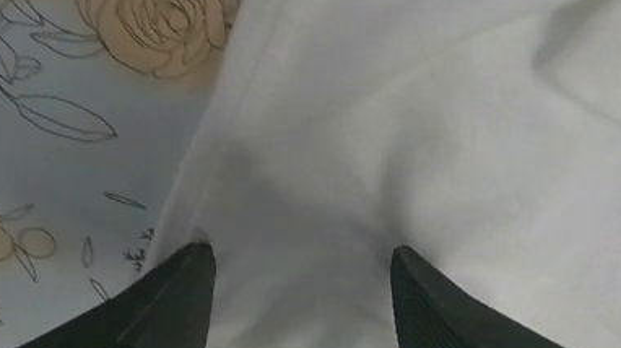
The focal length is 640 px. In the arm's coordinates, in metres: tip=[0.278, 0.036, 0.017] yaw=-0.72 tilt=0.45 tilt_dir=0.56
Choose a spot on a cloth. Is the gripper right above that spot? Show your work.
Cloth: pixel (529, 56)
Going straight down, the gripper lands at: (293, 252)
Gap right in the picture ≈ 0.050 m
Gap up in the picture ≈ 0.048 m
Picture right, in the arm's axes = (cos(yaw), sin(yaw)) = (cos(-0.72), sin(-0.72)) = (0.752, -0.659)
Picture up, in the arm's axes = (-sin(yaw), cos(yaw)) = (0.659, 0.752)
Move = gap right * picture right + gap up * picture up = 0.050 * (0.752, -0.659) + 0.048 * (0.659, 0.752) = (0.069, 0.003) m
New position = tip + move = (0.278, 0.036) + (0.069, 0.003) = (0.347, 0.039) m
Distance to move = sqrt(0.069^2 + 0.003^2) = 0.069 m
Lined up (within 0.02 m)? 0.069 >= 0.02, so no
